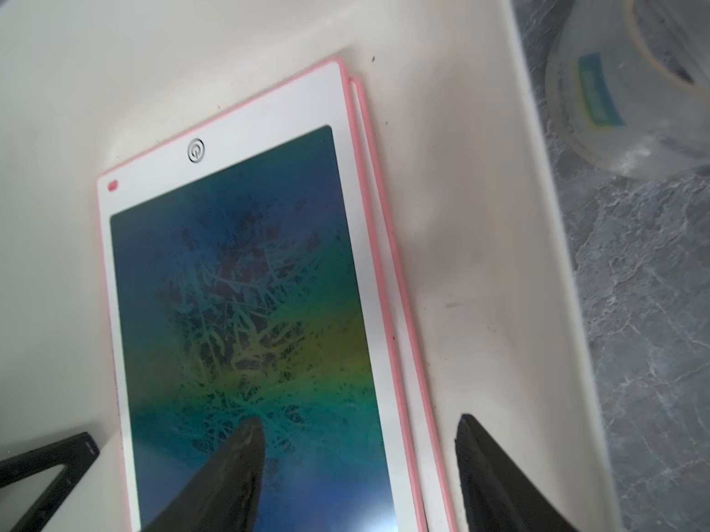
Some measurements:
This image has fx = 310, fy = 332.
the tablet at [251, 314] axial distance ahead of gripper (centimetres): 8
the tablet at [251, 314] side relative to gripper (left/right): left
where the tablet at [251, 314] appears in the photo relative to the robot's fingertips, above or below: above
